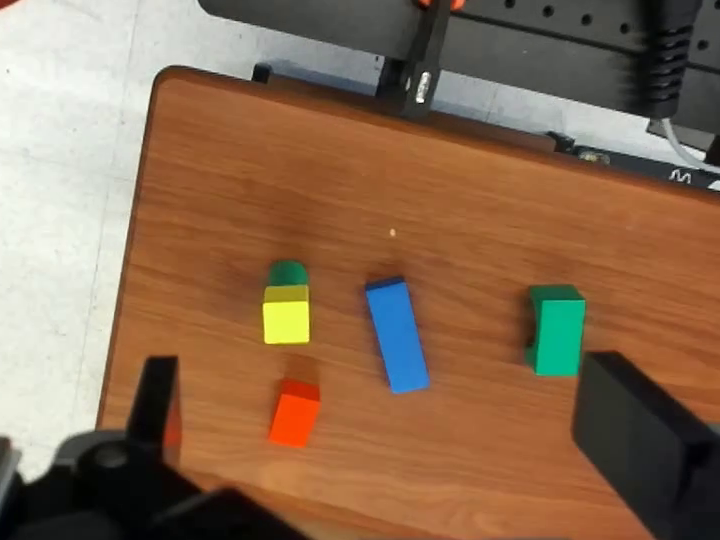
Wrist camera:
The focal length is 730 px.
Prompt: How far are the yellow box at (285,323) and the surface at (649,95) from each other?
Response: About 28.4 cm

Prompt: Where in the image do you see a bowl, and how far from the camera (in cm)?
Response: There isn't a bowl in this view.

